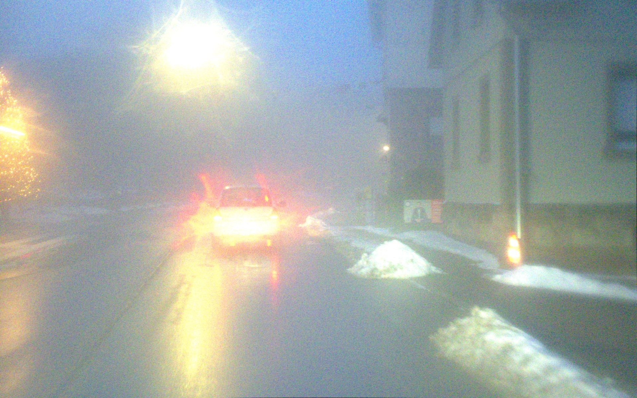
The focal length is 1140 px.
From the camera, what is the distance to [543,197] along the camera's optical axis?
19.4m

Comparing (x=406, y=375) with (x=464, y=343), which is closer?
(x=406, y=375)

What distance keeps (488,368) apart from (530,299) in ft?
18.4

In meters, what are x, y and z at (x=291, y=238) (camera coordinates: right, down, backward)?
(-0.56, 0.94, -24.87)

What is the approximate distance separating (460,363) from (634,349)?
184 centimetres

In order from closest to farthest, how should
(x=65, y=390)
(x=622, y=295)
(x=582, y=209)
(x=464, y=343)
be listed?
1. (x=65, y=390)
2. (x=464, y=343)
3. (x=622, y=295)
4. (x=582, y=209)

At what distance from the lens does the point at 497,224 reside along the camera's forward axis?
68.6 feet

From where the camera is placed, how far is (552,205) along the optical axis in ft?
63.5

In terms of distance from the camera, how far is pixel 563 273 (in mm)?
17018

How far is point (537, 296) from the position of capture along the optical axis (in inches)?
583

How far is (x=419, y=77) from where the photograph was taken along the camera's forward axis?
137 feet

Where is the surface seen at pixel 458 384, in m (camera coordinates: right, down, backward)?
(1.05, 1.40, -8.44)

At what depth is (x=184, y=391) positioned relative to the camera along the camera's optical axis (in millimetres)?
8201

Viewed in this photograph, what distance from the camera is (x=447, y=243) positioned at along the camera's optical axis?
81.2ft

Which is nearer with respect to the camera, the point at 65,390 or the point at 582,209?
the point at 65,390

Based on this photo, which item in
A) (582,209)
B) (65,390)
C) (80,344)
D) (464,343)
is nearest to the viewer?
(65,390)

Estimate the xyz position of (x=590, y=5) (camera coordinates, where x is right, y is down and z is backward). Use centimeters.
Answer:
(466, -321, -1936)

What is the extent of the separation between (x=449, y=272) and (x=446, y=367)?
29.6 ft

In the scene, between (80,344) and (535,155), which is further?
(535,155)

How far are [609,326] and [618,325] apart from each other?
1.19 feet

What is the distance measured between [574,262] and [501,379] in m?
11.5

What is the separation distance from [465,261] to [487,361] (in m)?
10.9

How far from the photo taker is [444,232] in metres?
28.0
